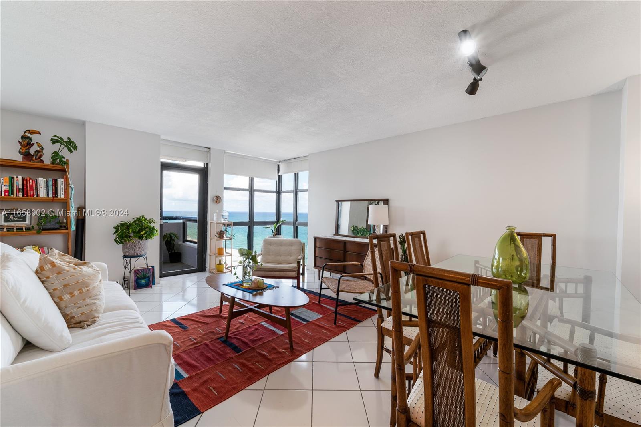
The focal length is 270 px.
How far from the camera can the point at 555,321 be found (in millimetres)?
1392

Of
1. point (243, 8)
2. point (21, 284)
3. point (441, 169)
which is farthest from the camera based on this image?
point (441, 169)

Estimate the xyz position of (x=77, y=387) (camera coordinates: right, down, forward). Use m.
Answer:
(-1.03, 0.74, 1.13)

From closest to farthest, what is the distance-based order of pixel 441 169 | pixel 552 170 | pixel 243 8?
pixel 243 8
pixel 552 170
pixel 441 169

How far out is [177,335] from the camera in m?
2.74

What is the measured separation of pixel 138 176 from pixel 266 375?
395 centimetres

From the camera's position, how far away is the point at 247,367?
2.23 m

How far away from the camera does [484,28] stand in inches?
70.7

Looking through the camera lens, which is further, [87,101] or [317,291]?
[317,291]

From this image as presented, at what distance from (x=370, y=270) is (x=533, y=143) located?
2504mm

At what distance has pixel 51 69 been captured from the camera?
2412 millimetres

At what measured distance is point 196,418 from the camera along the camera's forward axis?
1691 mm

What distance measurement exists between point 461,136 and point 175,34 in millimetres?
3544

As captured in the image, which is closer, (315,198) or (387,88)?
(387,88)

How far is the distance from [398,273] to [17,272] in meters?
1.94

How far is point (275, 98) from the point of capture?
2.97 m

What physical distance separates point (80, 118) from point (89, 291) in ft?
10.6

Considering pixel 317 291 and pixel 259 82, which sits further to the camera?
pixel 317 291

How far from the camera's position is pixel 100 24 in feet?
5.93

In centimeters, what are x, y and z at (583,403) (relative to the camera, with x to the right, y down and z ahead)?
(111, 80, 113)

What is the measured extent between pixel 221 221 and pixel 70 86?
3153 mm

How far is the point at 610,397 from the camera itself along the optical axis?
4.24ft

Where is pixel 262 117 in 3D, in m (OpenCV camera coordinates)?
(-0.78, -1.29, 3.59)
